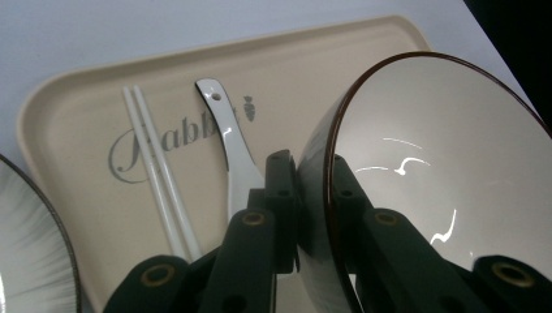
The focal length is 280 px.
If I'm looking through this camera, how far away is the point at (508, 33)? A rough figure will do.
Seen from the camera, the point at (508, 33) lies at a depth of 0.48 metres.
Can you see whether the point at (423, 38) or the point at (155, 37) is farther from the camera?
Checking the point at (423, 38) against the point at (155, 37), the farther from the camera turns out to be the point at (423, 38).
Depth of the point at (18, 58) from the viewer? A rough figure will do.
From the lens, the point at (18, 58) is about 0.15 metres away.
What is the depth value of the point at (231, 47)? A rough figure will do.
In camera coordinates, the point at (231, 47) has a depth of 0.20 metres.
